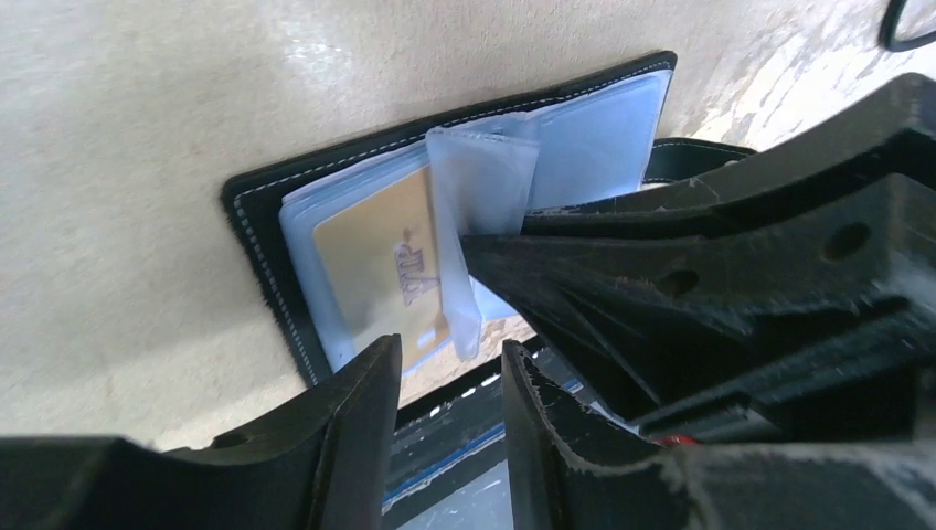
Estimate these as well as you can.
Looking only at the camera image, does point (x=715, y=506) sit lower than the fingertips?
Yes.
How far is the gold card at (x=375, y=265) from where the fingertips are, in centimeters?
I estimate 3.4 centimeters.
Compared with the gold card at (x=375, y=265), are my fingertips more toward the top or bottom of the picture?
The fingertips are nearer the bottom of the picture than the gold card at (x=375, y=265).
